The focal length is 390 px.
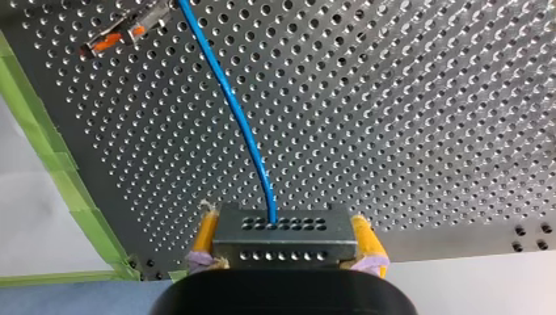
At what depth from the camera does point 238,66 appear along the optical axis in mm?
388

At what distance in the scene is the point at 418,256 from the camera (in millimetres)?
532

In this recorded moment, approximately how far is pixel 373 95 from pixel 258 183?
0.555 ft

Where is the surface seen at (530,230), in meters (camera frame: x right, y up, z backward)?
(0.309, -0.076, -0.488)

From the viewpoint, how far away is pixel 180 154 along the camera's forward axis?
0.459 m

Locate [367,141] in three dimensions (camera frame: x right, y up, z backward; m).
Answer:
(0.096, 0.030, -0.428)

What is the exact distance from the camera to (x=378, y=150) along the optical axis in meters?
0.434

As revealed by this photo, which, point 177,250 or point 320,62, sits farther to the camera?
point 177,250

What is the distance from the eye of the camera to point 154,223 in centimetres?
53.4

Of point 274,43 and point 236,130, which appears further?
point 236,130

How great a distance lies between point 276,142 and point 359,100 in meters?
0.103

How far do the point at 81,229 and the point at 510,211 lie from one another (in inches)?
21.94

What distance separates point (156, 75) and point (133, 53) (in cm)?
3.0

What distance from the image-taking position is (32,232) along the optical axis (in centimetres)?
57.0

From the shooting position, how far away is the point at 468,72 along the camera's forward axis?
37.5 centimetres

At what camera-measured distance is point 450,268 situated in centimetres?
54.3

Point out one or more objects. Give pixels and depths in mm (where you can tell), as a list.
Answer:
- boxy grey connector (286, 230)
- perforated metal tabletop (405, 99): 395 mm

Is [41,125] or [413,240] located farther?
[413,240]
